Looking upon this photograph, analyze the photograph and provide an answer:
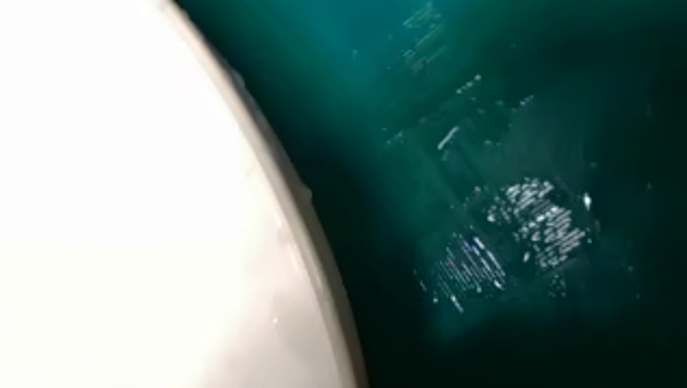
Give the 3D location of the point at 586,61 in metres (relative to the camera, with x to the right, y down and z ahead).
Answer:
(0.030, -0.016, 0.085)

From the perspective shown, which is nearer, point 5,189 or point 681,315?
point 681,315

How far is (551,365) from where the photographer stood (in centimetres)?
9.1

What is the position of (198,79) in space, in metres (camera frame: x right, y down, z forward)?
(-0.022, -0.017, 0.107)

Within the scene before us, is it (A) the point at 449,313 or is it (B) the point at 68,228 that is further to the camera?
(B) the point at 68,228

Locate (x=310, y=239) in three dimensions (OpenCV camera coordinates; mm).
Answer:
(-5, 7, 101)

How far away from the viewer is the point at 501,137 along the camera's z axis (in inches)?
3.56

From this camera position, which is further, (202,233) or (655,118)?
(202,233)

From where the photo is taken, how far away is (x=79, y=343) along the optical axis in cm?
12.1

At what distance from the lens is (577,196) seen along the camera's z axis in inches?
3.44

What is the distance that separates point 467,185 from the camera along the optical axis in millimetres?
93

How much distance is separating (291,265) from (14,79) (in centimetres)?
6.0

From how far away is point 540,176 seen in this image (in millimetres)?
89

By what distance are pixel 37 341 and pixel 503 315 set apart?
0.082 metres

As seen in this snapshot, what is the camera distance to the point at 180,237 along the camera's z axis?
111mm

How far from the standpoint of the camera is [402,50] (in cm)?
9.4

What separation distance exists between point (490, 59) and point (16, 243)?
8.8cm

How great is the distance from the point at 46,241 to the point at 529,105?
84 mm

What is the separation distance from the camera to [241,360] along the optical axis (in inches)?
4.27
